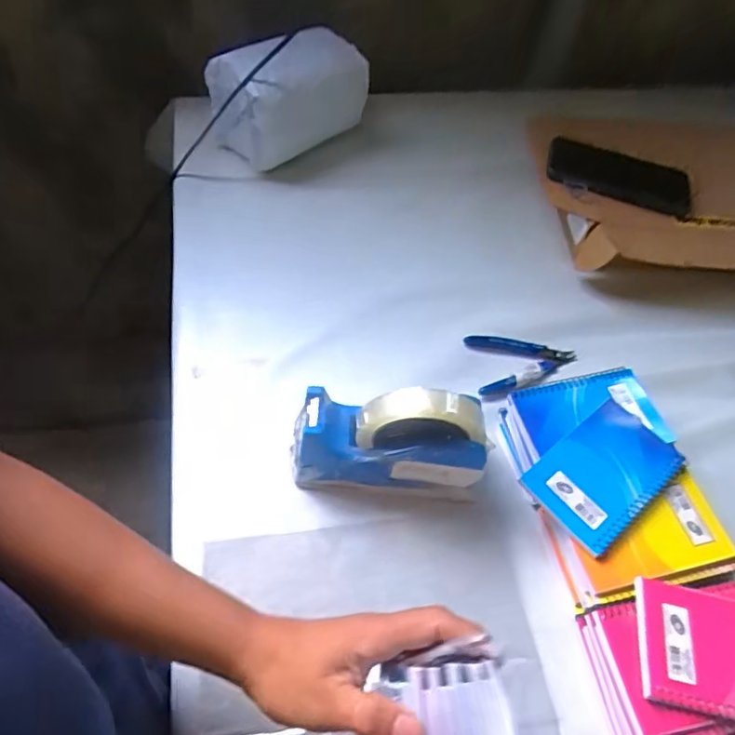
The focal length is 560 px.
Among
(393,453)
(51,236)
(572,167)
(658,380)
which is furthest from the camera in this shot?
(51,236)

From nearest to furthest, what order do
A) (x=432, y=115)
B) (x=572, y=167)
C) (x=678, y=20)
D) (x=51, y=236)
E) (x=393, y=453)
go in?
1. (x=393, y=453)
2. (x=572, y=167)
3. (x=432, y=115)
4. (x=678, y=20)
5. (x=51, y=236)

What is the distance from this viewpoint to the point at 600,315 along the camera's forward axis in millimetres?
617

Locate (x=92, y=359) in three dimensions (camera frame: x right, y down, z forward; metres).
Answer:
(-0.601, -0.017, 1.226)

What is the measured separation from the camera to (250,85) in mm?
629

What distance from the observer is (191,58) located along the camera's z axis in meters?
0.923

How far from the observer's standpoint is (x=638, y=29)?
93.7cm

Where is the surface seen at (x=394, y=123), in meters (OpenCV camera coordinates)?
(0.040, -0.366, 0.840)

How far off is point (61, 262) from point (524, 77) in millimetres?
931

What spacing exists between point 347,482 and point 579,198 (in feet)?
1.403

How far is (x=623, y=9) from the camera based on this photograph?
90.5 centimetres

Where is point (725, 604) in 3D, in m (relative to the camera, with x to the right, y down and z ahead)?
(0.267, 0.177, 0.419)

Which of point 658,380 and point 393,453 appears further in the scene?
point 658,380

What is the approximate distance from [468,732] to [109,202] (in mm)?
1032

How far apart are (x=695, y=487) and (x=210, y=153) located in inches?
26.76

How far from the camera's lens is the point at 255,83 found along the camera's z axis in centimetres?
63.3

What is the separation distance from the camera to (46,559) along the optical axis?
0.981 feet

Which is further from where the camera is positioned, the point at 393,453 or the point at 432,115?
the point at 432,115

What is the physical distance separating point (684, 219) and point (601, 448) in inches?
13.56

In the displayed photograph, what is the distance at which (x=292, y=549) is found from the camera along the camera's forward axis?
465mm

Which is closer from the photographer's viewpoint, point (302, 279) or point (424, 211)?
point (302, 279)

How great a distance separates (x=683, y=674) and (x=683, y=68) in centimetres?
99.5

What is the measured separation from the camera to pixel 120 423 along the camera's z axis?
4.175ft
